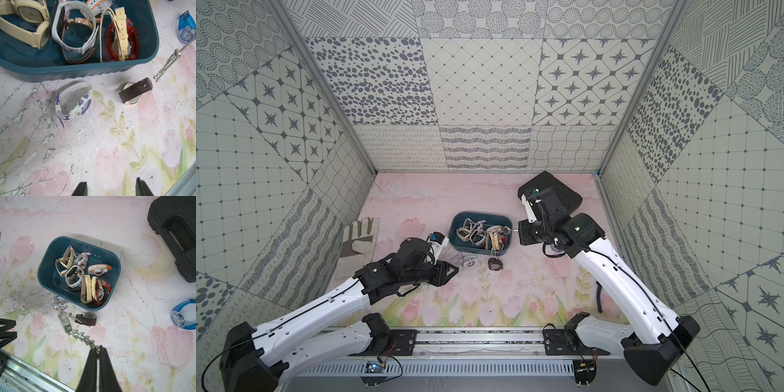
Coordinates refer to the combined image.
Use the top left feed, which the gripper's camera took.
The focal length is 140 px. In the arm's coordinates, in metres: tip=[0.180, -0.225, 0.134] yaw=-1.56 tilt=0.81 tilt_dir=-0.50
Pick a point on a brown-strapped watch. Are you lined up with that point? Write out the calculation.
Brown-strapped watch: at (135, 92)
Going straight down, the gripper lands at: (74, 165)
Gap right in the image ≈ 0.087 m
Gap up in the image ≈ 0.109 m
Image right, in the arm's axes = (cos(yaw), sin(yaw)) = (cos(-1.56), sin(-1.56)) = (0.011, -1.000)
Image up, in the arm's axes = (-sin(yaw), cos(yaw)) = (1.000, 0.011)
Move = gap right * image right + gap up * image up = 0.087 * (0.011, -1.000) + 0.109 * (1.000, 0.011) = (0.110, -0.086) m
New position = tip + move = (0.180, -0.225) + (0.110, -0.086) = (0.290, -0.311) m
Length of the move = sqrt(0.110^2 + (-0.086)^2) = 0.140 m
Lined up (within 0.02 m)? 0.140 >= 0.02, so no
